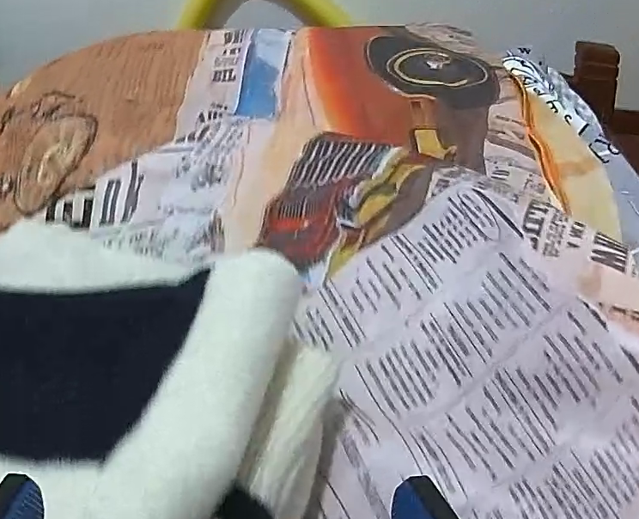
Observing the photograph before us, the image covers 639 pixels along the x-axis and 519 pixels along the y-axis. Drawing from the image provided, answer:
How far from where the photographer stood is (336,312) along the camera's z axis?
25.4 cm

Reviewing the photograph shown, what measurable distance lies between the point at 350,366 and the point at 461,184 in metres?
0.11

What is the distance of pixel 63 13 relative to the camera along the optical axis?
50.69 inches

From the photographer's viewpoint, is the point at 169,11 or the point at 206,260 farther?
the point at 169,11

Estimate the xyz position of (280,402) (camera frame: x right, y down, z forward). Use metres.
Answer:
(-0.014, 0.051, 0.186)

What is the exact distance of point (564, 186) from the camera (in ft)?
1.36

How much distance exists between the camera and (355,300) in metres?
0.26

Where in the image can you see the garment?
[76,399]

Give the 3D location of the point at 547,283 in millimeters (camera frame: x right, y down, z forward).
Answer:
(102, 7, 221)

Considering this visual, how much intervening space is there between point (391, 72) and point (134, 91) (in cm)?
29.9

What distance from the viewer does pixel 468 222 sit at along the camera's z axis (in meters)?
0.26

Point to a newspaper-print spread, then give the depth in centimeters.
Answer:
(489, 382), 21.0 centimeters

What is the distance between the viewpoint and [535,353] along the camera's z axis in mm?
206

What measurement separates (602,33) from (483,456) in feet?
4.76

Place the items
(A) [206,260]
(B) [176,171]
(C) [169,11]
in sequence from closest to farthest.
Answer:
(A) [206,260]
(B) [176,171]
(C) [169,11]

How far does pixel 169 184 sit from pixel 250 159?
0.07m

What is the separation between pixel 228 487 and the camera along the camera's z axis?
15.0 centimetres

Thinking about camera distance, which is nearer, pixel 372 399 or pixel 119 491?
pixel 119 491

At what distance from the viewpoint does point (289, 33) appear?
1.988 feet
